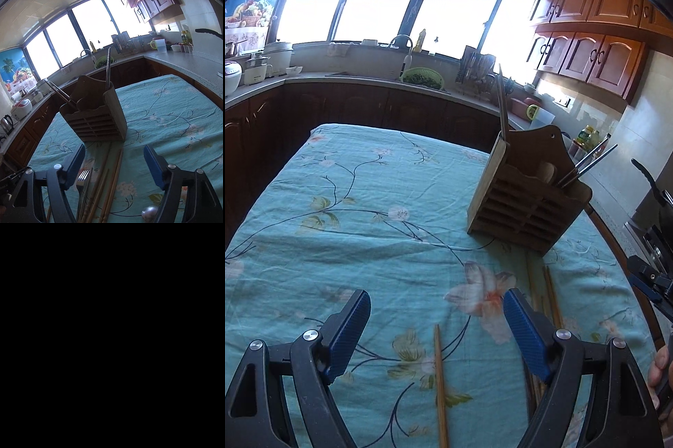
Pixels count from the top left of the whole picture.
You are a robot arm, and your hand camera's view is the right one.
the single chopstick near (441, 383) z distance from camera (centimeters) = 15.7
depth of the wooden holder near (531, 193) (centimeters) = 27.5
camera depth of pixel (429, 89) (centimeters) = 114.8
depth of the floral cloth near (365, 214) (centimeters) = 28.3
distance from camera to pixel (337, 207) (centimeters) = 27.4
pixel (337, 342) distance from the floral cloth near (365, 214) (centimeters) = 23.6
